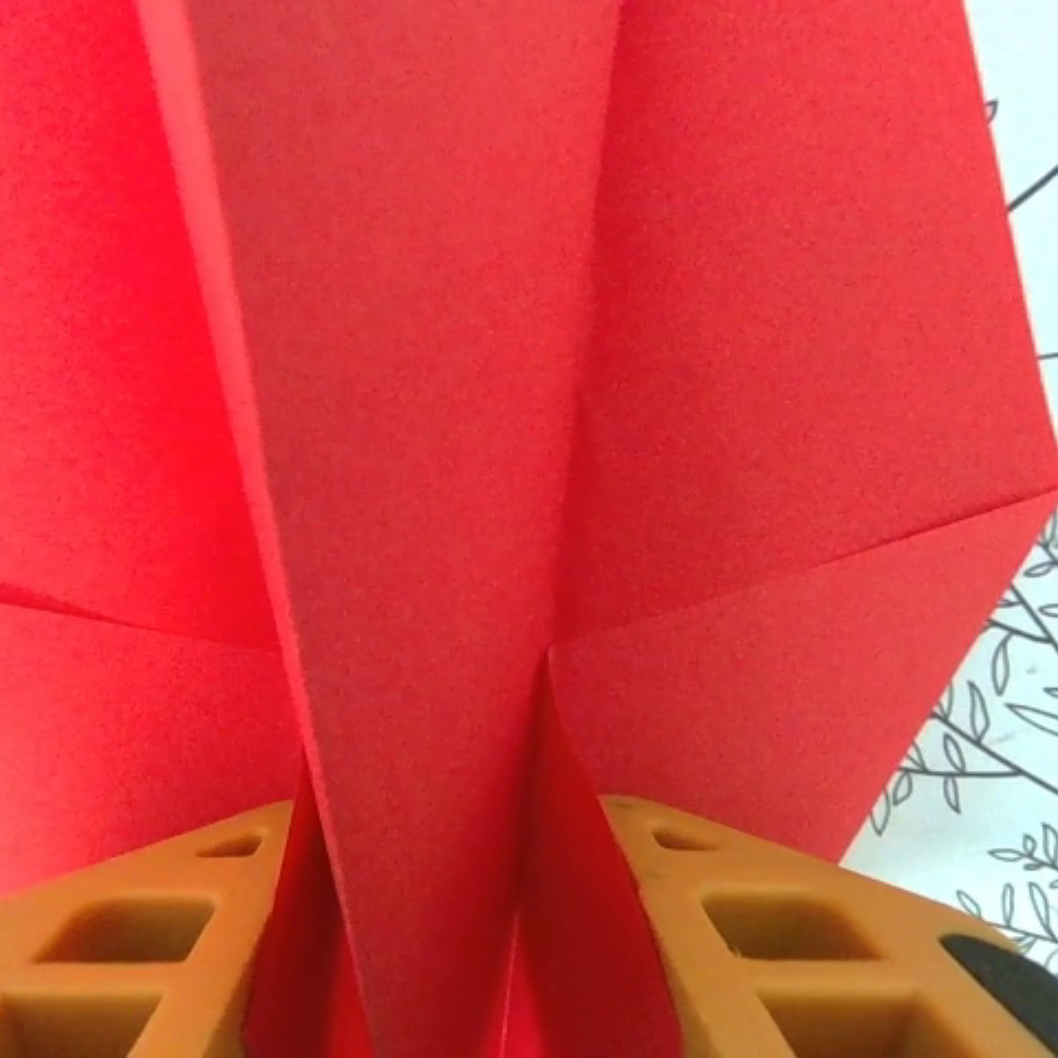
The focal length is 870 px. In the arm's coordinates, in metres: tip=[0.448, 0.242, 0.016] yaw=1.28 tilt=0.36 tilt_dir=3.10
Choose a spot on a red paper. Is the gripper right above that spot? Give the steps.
Red paper: at (510, 331)
Spot straight below the gripper: (457, 843)
Gap right in the picture ≈ 0.006 m
Gap up in the picture ≈ 0.052 m
Picture right, in the arm's axes = (cos(yaw), sin(yaw)) = (cos(1.28), sin(1.28)) = (0.287, 0.958)
Picture up, in the arm's axes = (-sin(yaw), cos(yaw)) = (-0.958, 0.287)
Move = gap right × picture right + gap up × picture up = 0.006 × (0.287, 0.958) + 0.052 × (-0.958, 0.287) = (-0.048, 0.021) m
New position = tip + move = (0.448, 0.242) + (-0.048, 0.021) = (0.400, 0.263) m
Length of the move = √((-0.048)² + 0.021²) = 0.052 m
Lined up (within 0.02 m)? 0.052 ≥ 0.02, so no
